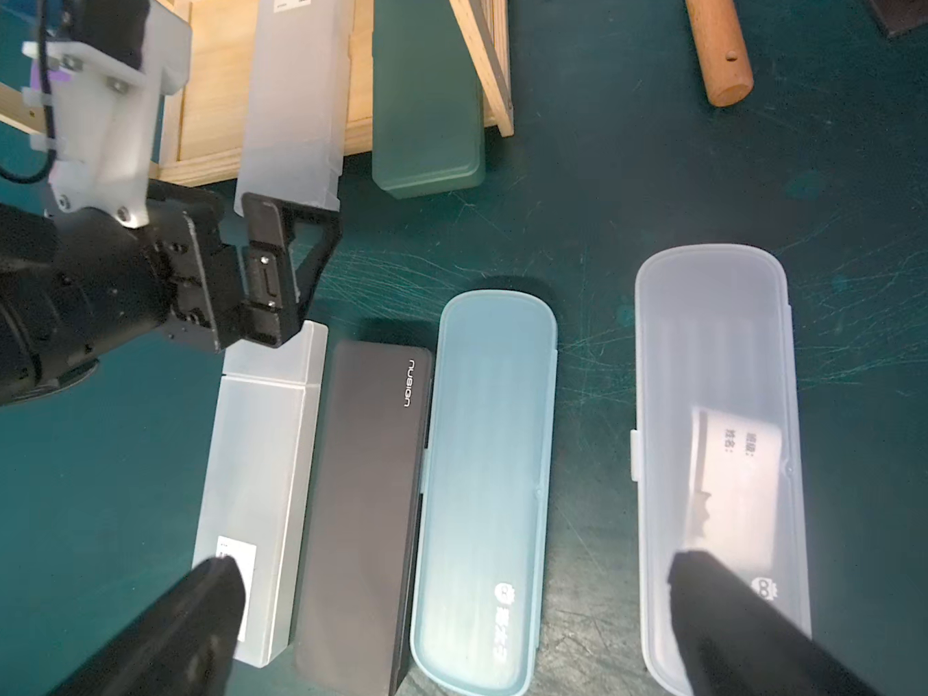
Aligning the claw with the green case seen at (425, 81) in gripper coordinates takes 1 cm left and 9 cm up.
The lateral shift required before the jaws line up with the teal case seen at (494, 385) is 3 cm right.
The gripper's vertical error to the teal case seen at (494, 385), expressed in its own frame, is 7 cm down.
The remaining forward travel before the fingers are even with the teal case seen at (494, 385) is 18 cm.
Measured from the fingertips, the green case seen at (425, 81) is 28 cm away.
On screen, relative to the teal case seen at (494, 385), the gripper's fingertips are lower.
